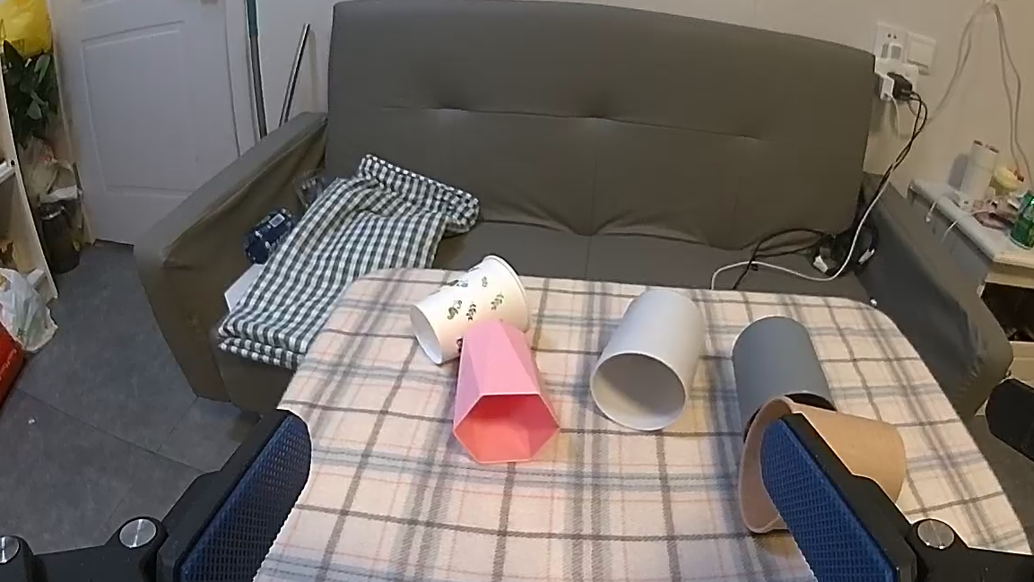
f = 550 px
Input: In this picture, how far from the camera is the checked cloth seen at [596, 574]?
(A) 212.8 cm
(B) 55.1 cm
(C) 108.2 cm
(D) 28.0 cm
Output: D
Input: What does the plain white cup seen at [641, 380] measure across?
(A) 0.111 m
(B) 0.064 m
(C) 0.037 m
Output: B
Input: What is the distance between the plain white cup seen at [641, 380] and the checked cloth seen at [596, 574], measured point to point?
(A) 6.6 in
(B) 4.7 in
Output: A
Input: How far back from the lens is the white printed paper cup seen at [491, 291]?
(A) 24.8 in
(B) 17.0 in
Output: B
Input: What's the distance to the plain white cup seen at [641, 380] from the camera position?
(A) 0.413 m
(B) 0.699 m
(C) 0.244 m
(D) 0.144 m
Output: A
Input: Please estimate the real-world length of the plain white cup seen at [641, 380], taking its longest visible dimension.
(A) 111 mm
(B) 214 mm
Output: A
